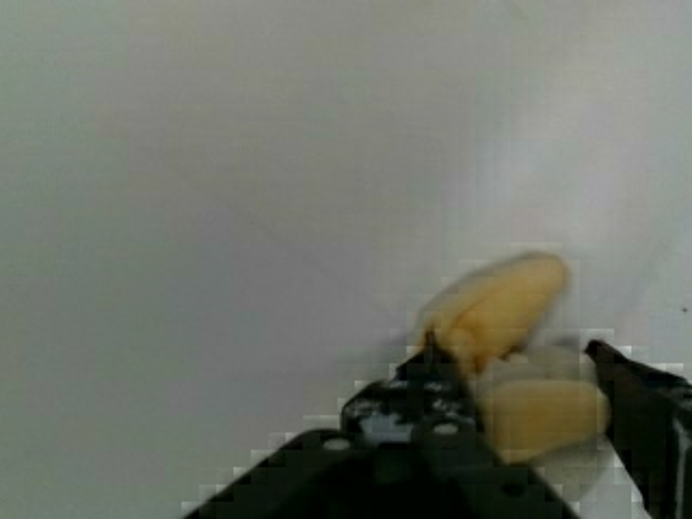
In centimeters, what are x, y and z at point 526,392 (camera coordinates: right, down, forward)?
(4.0, 3.0, 14.7)

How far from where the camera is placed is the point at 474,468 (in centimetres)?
9.3

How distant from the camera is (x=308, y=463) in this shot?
0.103m

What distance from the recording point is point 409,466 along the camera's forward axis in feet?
0.344

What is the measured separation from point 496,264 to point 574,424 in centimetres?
4.6

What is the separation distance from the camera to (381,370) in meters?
0.170

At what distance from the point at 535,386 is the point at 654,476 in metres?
0.030

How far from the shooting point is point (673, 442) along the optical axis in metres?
0.124

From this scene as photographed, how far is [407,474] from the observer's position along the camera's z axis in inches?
4.11

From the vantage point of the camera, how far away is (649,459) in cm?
13.6

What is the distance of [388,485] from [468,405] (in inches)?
1.14

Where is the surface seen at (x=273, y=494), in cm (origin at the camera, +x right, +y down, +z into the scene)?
(-1.0, 3.3, 9.5)

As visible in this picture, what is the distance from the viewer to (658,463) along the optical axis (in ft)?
0.431

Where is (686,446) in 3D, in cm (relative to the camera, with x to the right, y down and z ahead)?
(6.3, 3.4, 11.9)

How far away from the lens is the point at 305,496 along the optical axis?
0.095 metres
